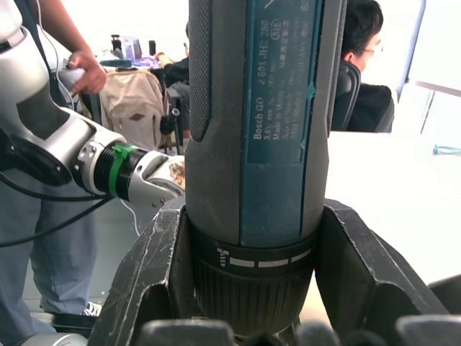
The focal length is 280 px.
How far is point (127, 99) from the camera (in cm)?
112.8
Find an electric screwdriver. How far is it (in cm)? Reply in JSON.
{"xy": [264, 58], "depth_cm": 5.7}
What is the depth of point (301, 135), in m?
0.062
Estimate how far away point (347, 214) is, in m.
0.073
